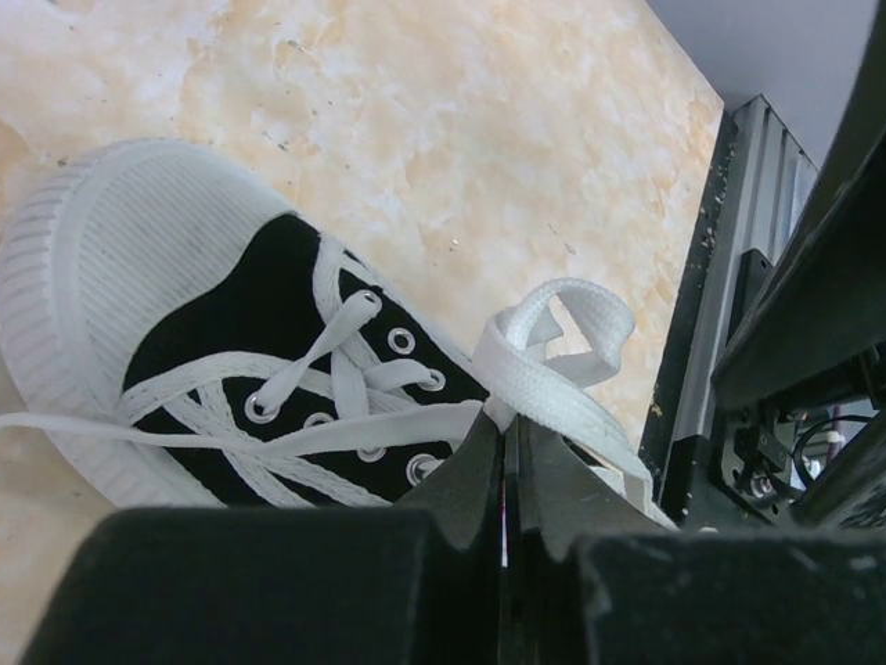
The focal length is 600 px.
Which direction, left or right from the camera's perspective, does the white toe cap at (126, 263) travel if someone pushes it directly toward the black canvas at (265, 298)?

right

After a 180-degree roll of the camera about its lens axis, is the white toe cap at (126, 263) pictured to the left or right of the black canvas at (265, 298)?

right

